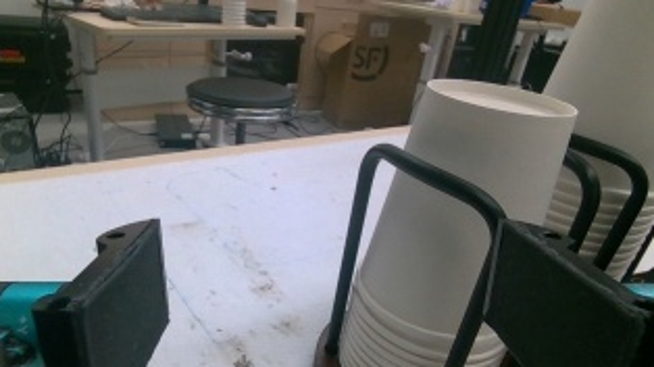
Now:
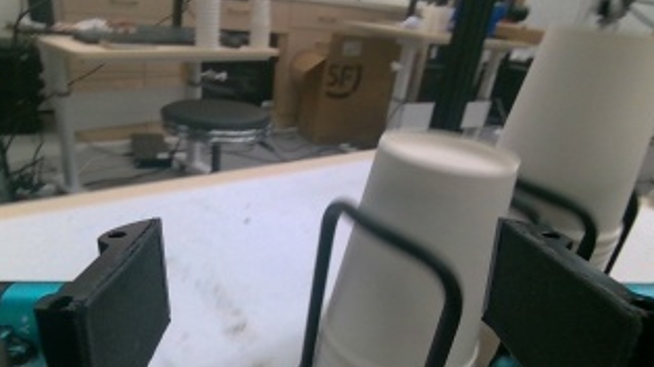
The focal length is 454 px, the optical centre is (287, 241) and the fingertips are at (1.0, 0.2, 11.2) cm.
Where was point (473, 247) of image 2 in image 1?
[526, 193]
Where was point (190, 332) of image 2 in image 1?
[218, 289]
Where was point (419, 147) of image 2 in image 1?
[467, 93]
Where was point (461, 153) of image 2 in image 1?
[513, 100]
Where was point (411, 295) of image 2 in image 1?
[455, 246]
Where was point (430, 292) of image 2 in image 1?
[477, 242]
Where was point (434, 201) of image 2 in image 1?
[485, 144]
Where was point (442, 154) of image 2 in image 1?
[493, 100]
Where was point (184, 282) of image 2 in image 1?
[212, 242]
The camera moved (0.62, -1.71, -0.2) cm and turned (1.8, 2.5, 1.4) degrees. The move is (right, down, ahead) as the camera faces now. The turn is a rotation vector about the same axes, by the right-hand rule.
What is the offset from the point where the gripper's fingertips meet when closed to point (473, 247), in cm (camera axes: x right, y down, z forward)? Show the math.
Match in image 1: (526, 193)
Lens distortion: small
Without the rotation = (526, 193) rotated by (-1.8, -2.5, -1.4) degrees = (500, 203)
Disparity in y = 203 − 247 = -44 px
Pixels from centre = 203 − 241 = -38 px
Depth = (focal length × move down − pixels from centre × move ahead) ÷ disparity = (454 × (-1.71) − (-38) × (-0.2)) ÷ (-44) = (-776.34 − 7.6) ÷ (-44) = -783.94 ÷ (-44) = 17.8 cm
Right of the camera = (x − centre x) × depth ÷ focal length = (473 − 287) × 17.8 ÷ 454 = 7.3 cm
Down from the camera = (y − centre y) × depth ÷ focal length = (247 − 241) × 17.8 ÷ 454 = 0.2 cm
From the fingertips = (right, down, depth) − fingertips = (7.3, 0.2, 17.8) − (1.0, 0.2, 11.2) = (6.3, 0.0, 6.6) cm
Between the fingers? no
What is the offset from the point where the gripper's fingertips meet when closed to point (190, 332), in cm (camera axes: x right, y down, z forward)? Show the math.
Match in image 1: (218, 289)
Lens distortion: small
Without the rotation = (218, 289) rotated by (-1.8, -2.5, -1.4) degrees = (199, 306)
Disparity in y = 306 − 332 = -26 px
Pixels from centre = 306 − 241 = 65 px
Depth = (focal length × move down − pixels from centre × move ahead) ÷ disparity = (454 × (-1.71) − 65 × (-0.2)) ÷ (-26) = (-776.34 − (-13)) ÷ (-26) = -763.34 ÷ (-26) = 29.4 cm
Right of the camera = (x − centre x) × depth ÷ focal length = (190 − 287) × 29.4 ÷ 454 = -6.3 cm
Down from the camera = (y − centre y) × depth ÷ focal length = (332 − 241) × 29.4 ÷ 454 = 5.9 cm
From the fingertips = (right, down, depth) − fingertips = (-6.3, 5.9, 29.4) − (1.0, 0.2, 11.2) = (-7.3, 5.7, 18.2) cm
Between the fingers? no
